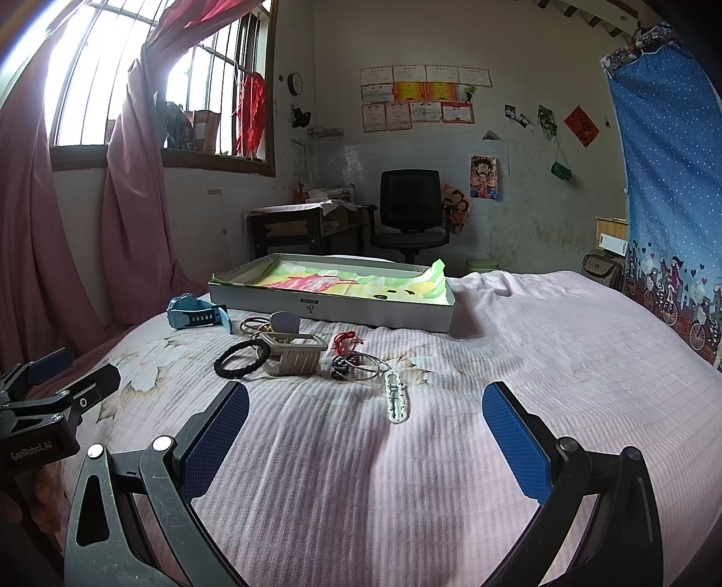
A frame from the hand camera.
<question>What's the range from the camera to the bed at (518,325), in centimeters? Round it.</question>
<answer>36 centimeters from the camera.</answer>
<question>Which sits closer to the camera, pixel (308,213) or pixel (192,241), in this frame?</question>
<answer>Pixel (192,241) sits closer.</answer>
